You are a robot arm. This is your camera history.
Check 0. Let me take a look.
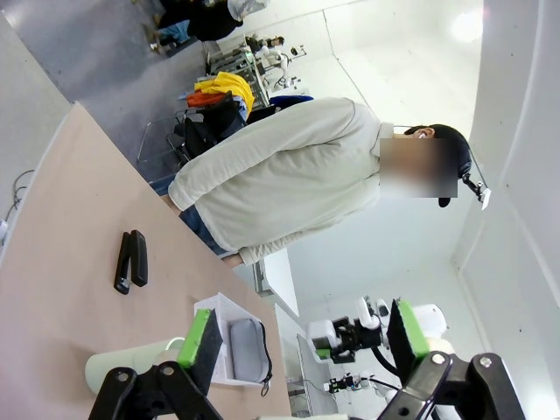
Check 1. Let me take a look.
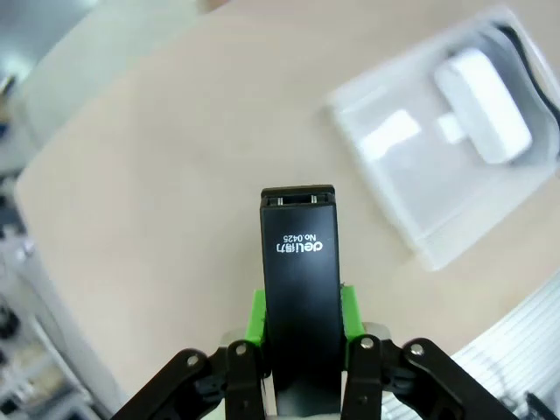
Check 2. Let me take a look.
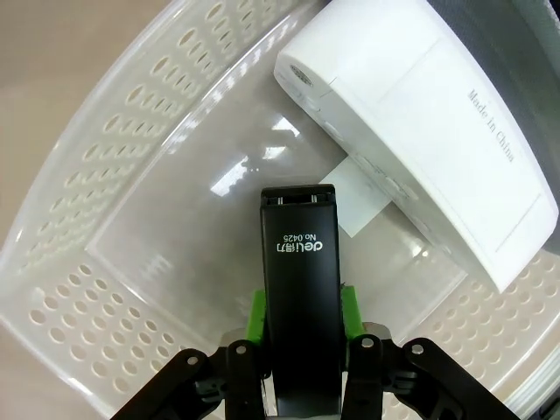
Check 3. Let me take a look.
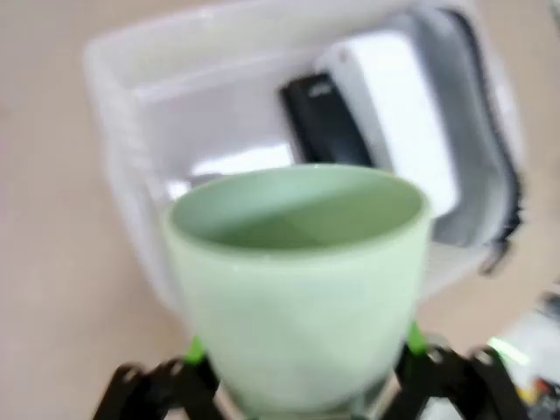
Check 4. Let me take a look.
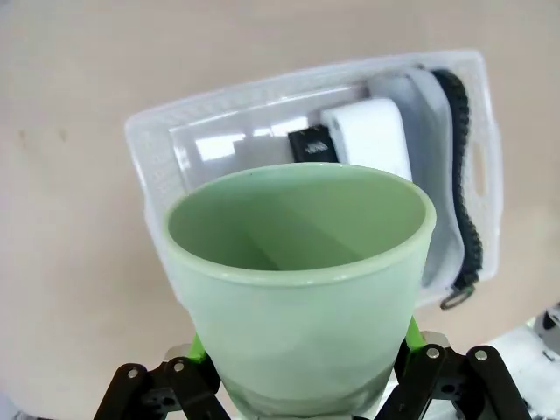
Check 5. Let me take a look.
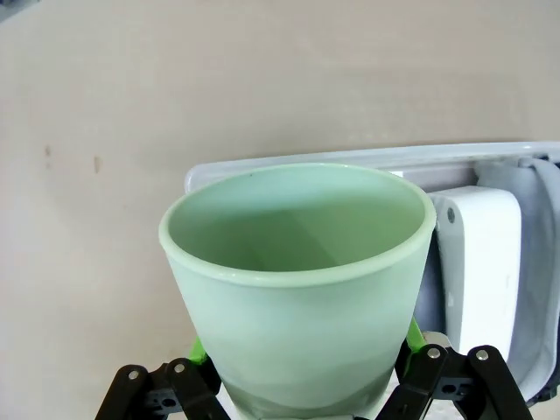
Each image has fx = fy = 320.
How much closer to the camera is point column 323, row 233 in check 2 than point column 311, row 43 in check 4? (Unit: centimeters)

14.9 centimeters

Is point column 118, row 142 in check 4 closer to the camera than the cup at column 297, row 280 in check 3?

no

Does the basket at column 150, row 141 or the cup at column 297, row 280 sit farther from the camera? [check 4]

the basket

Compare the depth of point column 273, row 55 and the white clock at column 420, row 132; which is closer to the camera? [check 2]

the white clock at column 420, row 132

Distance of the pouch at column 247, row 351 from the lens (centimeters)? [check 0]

78.6 centimeters

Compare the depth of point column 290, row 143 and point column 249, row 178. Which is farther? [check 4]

point column 290, row 143

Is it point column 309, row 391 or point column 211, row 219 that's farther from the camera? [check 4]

point column 211, row 219

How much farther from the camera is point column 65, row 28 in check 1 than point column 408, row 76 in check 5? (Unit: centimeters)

93.3 centimeters

